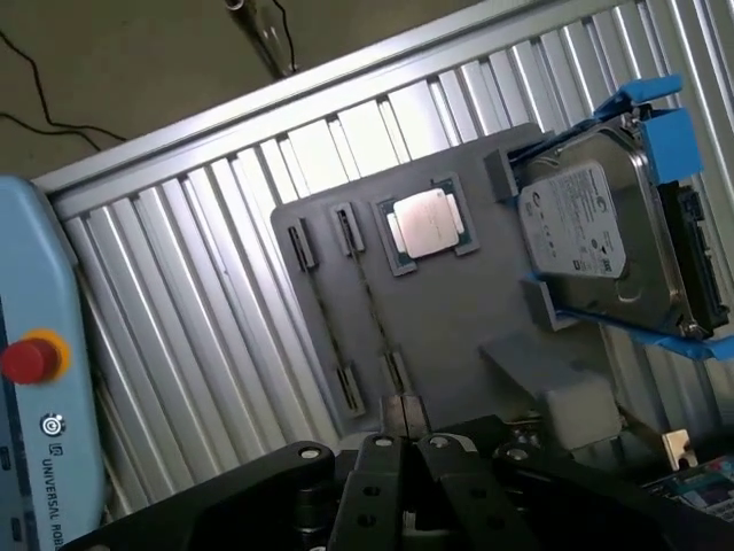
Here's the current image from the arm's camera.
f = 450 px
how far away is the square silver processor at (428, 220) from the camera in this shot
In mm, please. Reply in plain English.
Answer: It's roughly 316 mm from the lens.
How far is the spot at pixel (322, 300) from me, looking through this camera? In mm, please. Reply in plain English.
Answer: I'd estimate 335 mm.
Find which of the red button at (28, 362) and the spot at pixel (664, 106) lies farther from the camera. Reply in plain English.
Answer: It's the spot at pixel (664, 106).
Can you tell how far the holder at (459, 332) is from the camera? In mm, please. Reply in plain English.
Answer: I'd estimate 337 mm.
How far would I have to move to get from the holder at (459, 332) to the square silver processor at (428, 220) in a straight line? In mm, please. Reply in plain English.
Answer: It comes to 87 mm.
